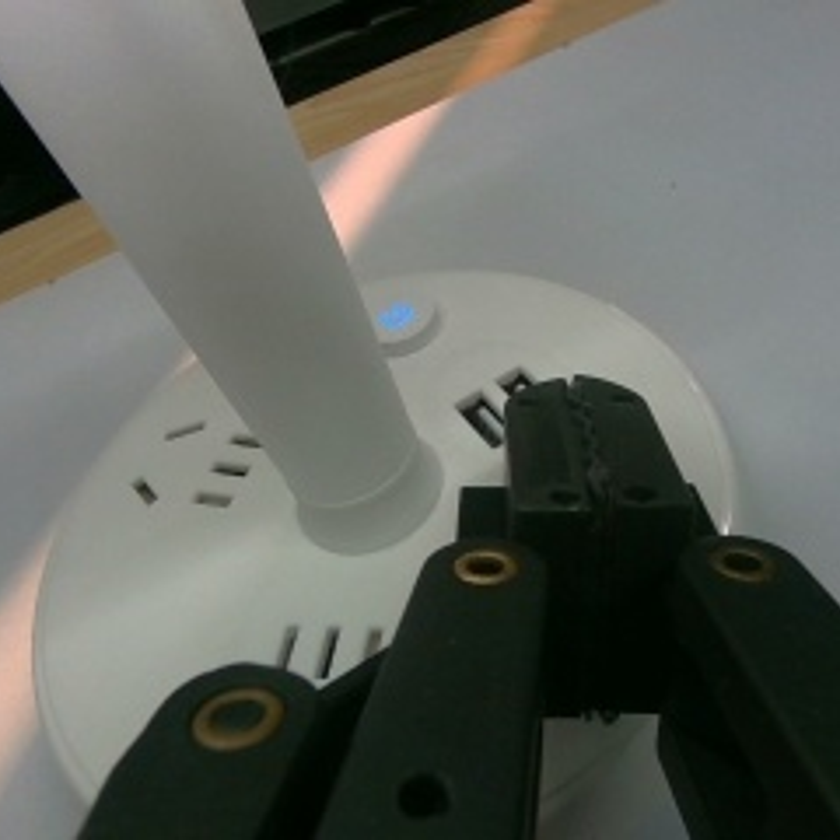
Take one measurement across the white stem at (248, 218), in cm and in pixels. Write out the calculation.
True size ≈ 2.1 cm
Edge pixels: (148, 287), (310, 176)
Size in pixels = √((310 - 148)² + (287 - 176)²) = 196 px
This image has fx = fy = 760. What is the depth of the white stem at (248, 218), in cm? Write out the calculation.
Distance = focal length × true size / size in pixels = 760 × 2.1 / 196 = 8.1 cm
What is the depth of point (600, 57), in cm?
27.5
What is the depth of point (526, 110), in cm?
26.0
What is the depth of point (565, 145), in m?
0.24
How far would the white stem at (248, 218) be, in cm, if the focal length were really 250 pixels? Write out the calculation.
Distance = focal length × true size / size in pixels = 250 × 2.1 / 196 = 2.7 cm
